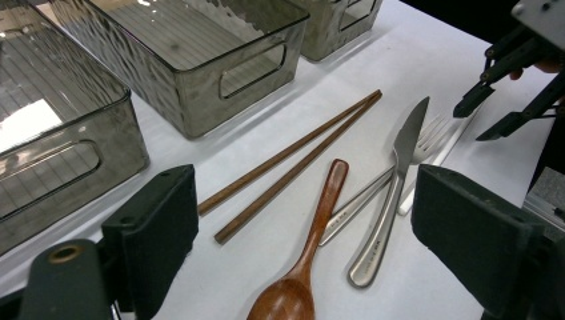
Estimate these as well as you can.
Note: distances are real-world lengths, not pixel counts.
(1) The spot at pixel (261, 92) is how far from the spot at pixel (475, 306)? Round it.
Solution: Best guess: 0.26 meters.
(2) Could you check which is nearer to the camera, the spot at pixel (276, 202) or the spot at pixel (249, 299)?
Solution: Closer: the spot at pixel (249, 299)
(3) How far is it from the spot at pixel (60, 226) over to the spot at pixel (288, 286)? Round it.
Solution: Roughly 0.16 meters.
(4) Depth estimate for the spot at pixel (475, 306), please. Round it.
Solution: It's roughly 0.21 meters from the lens.
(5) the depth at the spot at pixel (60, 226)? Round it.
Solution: About 0.20 meters.
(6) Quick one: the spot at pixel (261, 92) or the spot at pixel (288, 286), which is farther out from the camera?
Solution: The spot at pixel (261, 92) is more distant.
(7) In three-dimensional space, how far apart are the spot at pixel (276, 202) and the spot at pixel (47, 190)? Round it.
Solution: The distance is about 0.17 meters.
